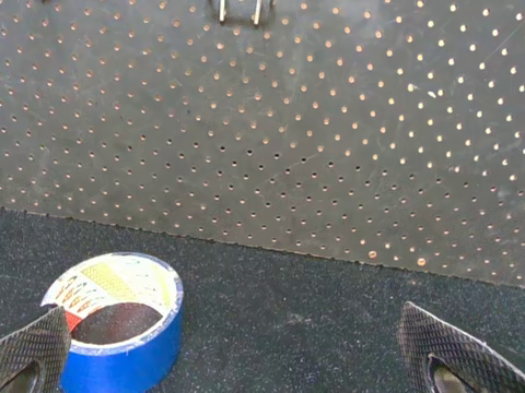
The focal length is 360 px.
Cam view up-or-down from the gripper's centerline for the tape roll at (132, 344) = down
forward TCP travel left to the tape roll at (132, 344) (centimeters) = 7.2
lateral move to align with the tape roll at (132, 344) (centimeters; count right as positive) = -6.2
the pegboard at (325, 142) lateral side relative to the gripper = right
